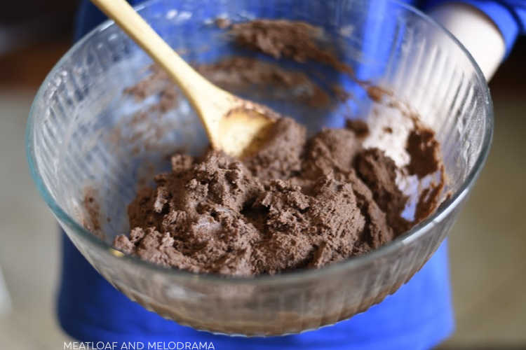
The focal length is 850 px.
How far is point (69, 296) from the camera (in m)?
0.54
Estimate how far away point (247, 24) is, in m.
0.51
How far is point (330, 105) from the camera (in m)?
0.53
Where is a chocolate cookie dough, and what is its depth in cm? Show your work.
Location: (279, 179)
Edges: (113, 241), (428, 129)
Apparent span = sqrt((428 - 113)**2 + (241 - 129)**2) = 334 px
True span ~ 17.0 cm
Depth = focal length * true span / apparent span = 850 * 17.0 / 334 = 43.3 cm
